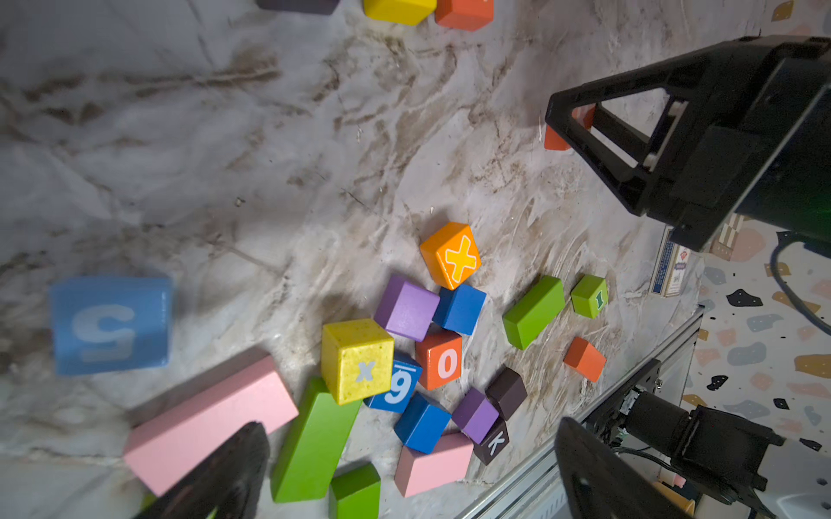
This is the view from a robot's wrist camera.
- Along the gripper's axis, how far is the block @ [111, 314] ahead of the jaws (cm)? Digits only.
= 2.2
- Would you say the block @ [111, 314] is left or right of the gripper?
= left
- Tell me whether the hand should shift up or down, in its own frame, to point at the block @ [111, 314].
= up
